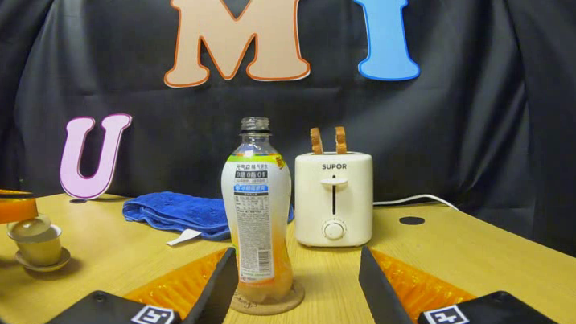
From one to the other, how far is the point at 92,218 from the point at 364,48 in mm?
816

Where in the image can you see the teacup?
(38, 243)

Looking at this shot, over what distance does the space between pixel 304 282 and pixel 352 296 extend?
0.068 metres

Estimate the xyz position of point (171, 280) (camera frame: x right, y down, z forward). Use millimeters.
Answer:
(-56, 66, 104)

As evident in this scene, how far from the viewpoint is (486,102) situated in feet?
1.654

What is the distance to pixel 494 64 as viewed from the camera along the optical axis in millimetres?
478

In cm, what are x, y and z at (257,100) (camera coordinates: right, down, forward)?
(-7.7, -17.1, 61.2)

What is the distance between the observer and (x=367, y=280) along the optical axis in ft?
0.426

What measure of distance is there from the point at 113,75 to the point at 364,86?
743mm

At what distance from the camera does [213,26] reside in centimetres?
58.1

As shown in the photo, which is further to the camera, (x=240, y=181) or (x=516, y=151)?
(x=516, y=151)

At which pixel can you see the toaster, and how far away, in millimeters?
(333, 198), 387 millimeters

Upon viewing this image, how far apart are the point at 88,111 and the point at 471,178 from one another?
46.07 inches

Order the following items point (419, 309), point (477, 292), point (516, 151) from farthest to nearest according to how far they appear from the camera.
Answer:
point (516, 151), point (477, 292), point (419, 309)

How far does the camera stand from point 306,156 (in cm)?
41.1

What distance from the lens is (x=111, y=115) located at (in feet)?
2.159

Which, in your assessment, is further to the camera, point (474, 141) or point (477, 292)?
point (474, 141)

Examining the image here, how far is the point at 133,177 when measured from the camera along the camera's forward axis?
2.277ft

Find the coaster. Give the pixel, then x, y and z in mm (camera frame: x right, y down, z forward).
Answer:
(268, 309), at (-23, 174, 228)

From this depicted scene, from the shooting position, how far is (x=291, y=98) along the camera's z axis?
60.4 centimetres
